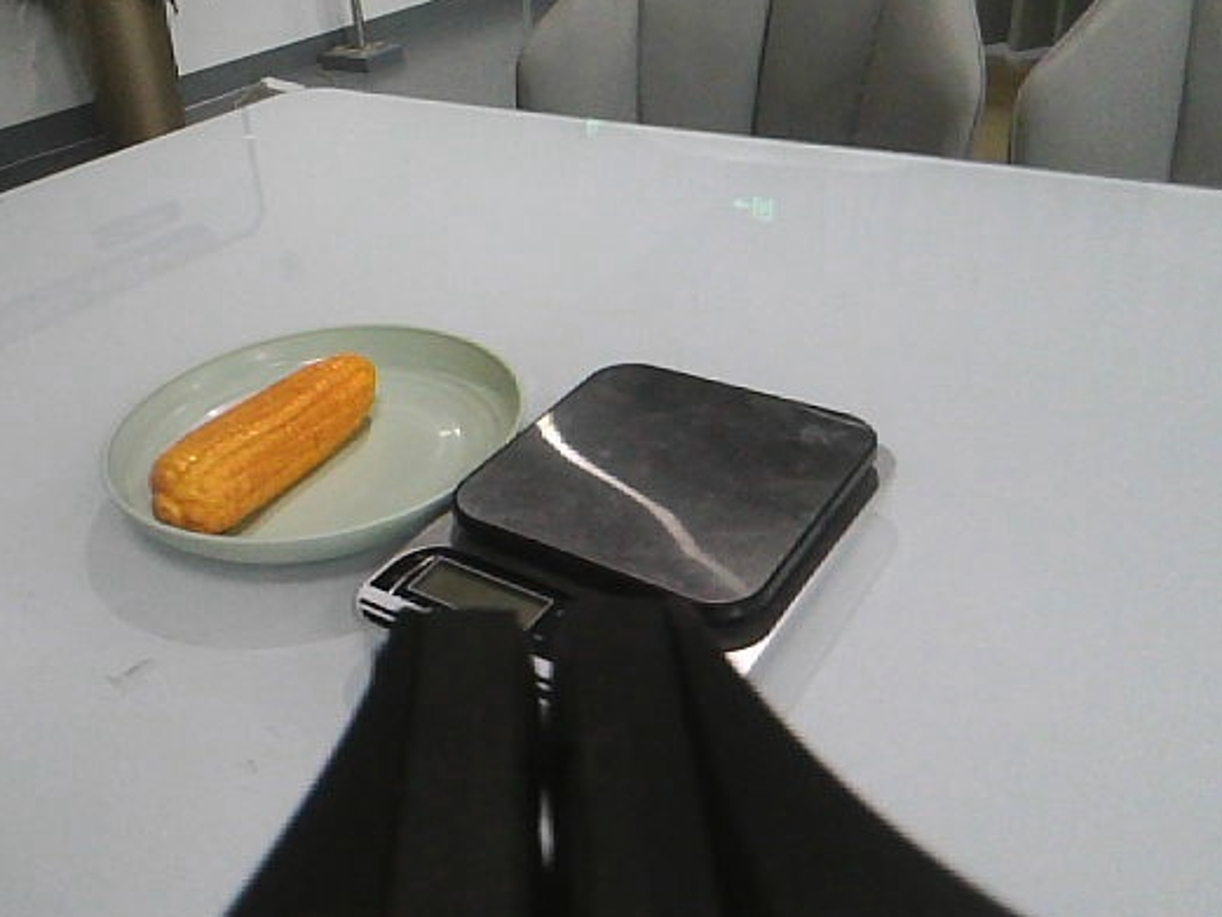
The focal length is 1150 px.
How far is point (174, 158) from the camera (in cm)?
104.0
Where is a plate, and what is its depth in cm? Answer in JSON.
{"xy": [446, 404], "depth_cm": 59.0}
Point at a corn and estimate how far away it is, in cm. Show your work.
Pixel: (238, 460)
Endpoints: (239, 403), (294, 482)
Size in pixels = sqrt((294 - 239)^2 + (482 - 403)^2) = 96 px
Physical size ≈ 4.4 cm
Depth = focal length * physical size / size in pixels = 1150 * 4.4 / 96 = 52.7 cm
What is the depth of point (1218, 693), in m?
0.39
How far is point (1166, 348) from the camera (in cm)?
59.9
